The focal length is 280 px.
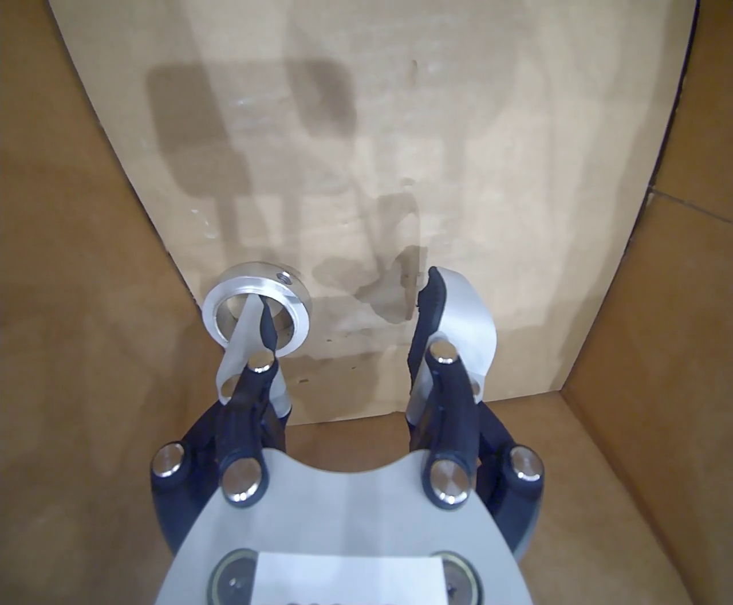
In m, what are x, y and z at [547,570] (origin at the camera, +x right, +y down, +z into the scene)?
(0.095, 0.136, 0.119)

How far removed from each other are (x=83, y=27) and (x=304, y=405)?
20.0cm

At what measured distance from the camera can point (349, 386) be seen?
0.575 ft

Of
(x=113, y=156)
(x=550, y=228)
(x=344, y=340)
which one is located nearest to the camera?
(x=113, y=156)

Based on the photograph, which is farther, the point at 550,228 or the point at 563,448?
the point at 563,448

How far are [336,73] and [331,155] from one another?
0.99 inches

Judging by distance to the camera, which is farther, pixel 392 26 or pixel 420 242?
pixel 420 242

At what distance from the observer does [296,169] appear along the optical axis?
0.102m

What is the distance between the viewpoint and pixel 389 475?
0.061 metres

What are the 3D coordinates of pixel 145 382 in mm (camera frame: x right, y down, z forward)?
(-76, 33, 97)

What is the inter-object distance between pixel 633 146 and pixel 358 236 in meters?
0.118

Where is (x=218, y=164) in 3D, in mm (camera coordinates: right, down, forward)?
(-50, -47, 100)

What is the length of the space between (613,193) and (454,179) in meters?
0.073

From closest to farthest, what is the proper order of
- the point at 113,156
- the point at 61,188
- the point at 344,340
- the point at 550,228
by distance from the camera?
the point at 61,188 → the point at 113,156 → the point at 550,228 → the point at 344,340

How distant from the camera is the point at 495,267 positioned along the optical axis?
5.13 inches

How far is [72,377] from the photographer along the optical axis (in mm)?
71

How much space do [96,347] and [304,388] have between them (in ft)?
0.375

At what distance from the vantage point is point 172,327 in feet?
0.378

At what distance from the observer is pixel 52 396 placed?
65mm

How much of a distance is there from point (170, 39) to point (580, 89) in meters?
0.138

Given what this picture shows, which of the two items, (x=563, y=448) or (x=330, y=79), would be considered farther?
(x=563, y=448)

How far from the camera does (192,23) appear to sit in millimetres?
76

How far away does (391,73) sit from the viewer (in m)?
0.086
